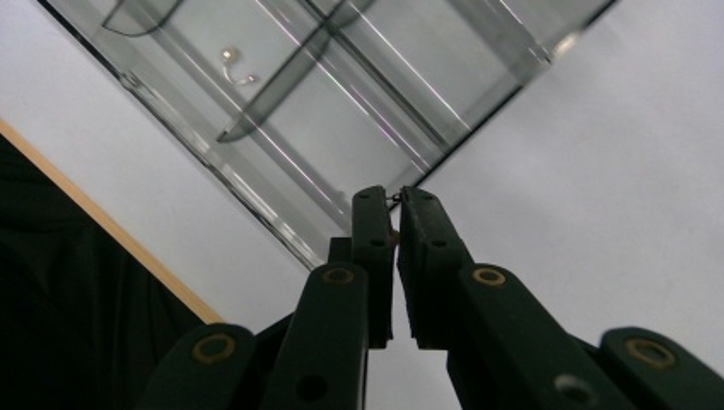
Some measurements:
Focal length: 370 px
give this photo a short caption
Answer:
black gripper by a clear divided tray
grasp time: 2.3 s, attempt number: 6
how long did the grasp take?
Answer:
2.3 s
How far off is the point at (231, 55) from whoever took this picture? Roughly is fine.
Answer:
The point at (231, 55) sits about 15 centimetres away.
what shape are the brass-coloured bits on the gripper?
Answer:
round, like rings
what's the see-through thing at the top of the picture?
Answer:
a clear plastic tray with dividers
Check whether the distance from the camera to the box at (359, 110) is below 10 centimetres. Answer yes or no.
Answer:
no
